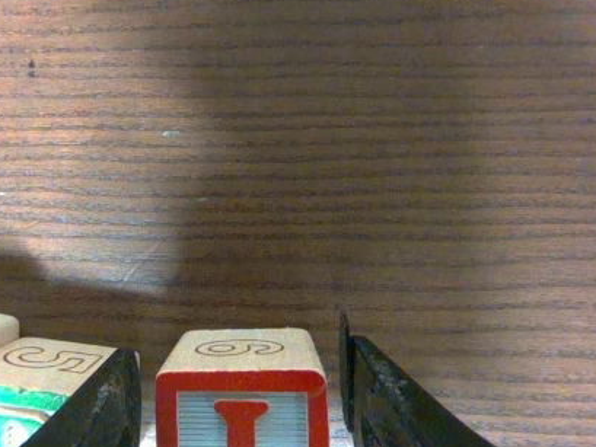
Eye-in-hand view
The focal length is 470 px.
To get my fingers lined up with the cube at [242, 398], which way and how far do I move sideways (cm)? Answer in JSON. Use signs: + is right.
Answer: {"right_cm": 0.2}
